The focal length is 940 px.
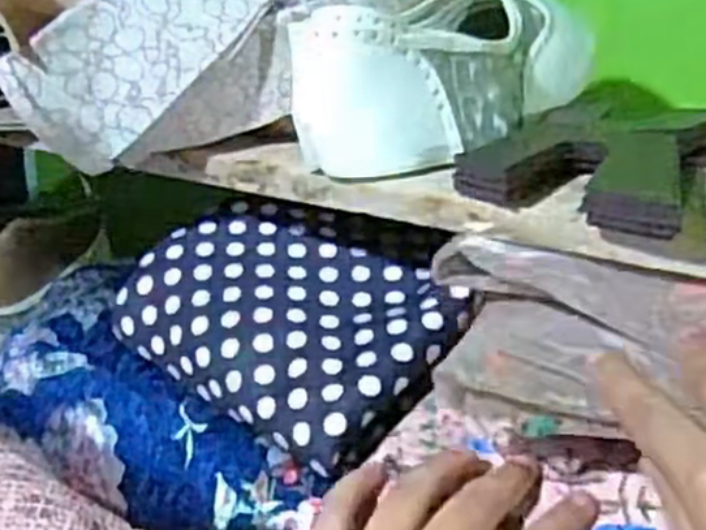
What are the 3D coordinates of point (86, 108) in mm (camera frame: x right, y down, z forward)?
(-133, -78, 454)

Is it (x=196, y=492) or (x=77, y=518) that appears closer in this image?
(x=196, y=492)

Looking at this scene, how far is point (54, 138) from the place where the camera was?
456 millimetres

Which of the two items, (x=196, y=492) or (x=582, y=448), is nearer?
(x=582, y=448)

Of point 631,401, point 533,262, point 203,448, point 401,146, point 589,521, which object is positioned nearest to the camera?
point 631,401

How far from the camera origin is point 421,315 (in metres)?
0.470

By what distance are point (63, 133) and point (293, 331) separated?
0.153 m

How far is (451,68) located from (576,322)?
14.8 centimetres

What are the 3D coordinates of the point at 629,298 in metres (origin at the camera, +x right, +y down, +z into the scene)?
(0.107, 0.013, 0.395)

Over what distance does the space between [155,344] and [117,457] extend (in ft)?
0.230

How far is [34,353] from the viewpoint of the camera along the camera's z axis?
0.556 metres

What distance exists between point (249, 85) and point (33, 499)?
0.279m

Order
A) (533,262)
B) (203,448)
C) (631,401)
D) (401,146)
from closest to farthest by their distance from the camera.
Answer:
1. (631,401)
2. (533,262)
3. (401,146)
4. (203,448)

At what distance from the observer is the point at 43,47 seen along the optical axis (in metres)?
0.438

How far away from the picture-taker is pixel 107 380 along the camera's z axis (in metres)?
0.534

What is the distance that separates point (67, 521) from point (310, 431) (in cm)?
19.8

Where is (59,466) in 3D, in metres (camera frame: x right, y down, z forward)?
(-0.170, 0.118, 0.538)

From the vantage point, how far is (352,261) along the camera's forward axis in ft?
1.693

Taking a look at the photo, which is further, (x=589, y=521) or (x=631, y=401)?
(x=589, y=521)

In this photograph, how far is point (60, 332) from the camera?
562mm

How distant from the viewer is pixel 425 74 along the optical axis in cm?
45.6

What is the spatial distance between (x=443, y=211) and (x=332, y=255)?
98 mm

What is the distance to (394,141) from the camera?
0.450m
